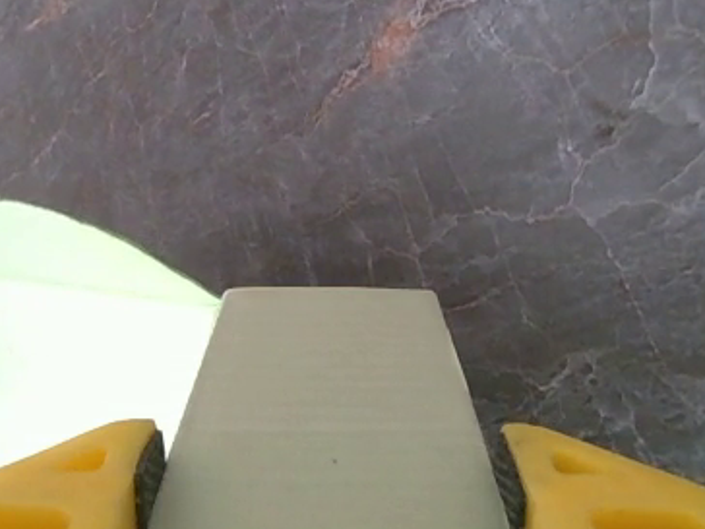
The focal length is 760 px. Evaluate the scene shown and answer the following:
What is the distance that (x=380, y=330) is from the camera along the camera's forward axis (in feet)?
0.408

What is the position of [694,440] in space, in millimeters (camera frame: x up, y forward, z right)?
(-32, 144, 62)

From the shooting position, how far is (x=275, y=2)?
20.2 cm

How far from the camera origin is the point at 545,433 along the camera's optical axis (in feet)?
0.300

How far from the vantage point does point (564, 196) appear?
0.154 m

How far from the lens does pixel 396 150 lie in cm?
18.1

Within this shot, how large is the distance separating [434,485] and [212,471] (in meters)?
0.024

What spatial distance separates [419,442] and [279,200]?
12.5 centimetres

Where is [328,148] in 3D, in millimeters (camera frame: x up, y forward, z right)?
(30, 195, -6)

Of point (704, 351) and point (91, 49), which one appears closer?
point (704, 351)

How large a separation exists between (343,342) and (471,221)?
0.060m

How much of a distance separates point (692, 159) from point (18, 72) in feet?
0.863

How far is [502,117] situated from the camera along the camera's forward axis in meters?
0.162

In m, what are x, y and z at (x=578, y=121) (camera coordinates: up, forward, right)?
(0.029, 0.151, 0.045)

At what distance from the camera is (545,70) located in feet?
0.506

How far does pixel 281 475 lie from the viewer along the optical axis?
3.36 inches

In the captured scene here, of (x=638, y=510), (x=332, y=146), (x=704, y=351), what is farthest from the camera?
(x=332, y=146)

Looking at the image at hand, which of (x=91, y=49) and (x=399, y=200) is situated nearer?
(x=399, y=200)

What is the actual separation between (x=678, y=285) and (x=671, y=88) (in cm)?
3.7

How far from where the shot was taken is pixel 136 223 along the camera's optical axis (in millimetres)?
252

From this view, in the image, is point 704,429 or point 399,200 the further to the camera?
point 399,200

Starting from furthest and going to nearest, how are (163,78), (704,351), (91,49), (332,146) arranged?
(91,49)
(163,78)
(332,146)
(704,351)

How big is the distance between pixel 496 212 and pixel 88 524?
115mm
